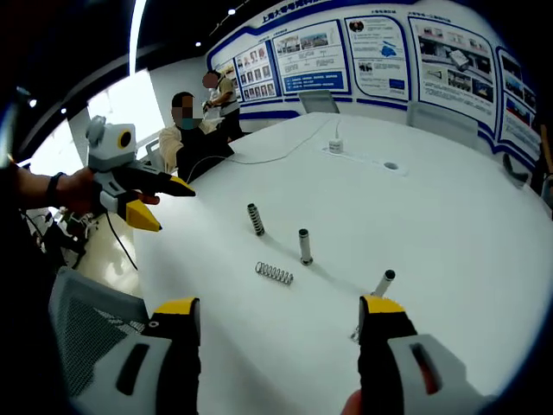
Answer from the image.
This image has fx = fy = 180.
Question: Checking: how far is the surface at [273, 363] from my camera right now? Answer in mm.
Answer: ~143 mm

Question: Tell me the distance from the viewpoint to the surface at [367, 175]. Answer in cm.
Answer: ~38.0 cm

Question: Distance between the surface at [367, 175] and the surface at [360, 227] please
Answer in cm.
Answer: ~17.6 cm

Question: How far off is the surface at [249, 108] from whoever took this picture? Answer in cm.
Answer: ~321.9 cm

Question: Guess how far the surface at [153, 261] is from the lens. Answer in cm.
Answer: ~28.5 cm

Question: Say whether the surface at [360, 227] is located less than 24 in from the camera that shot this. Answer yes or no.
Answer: yes

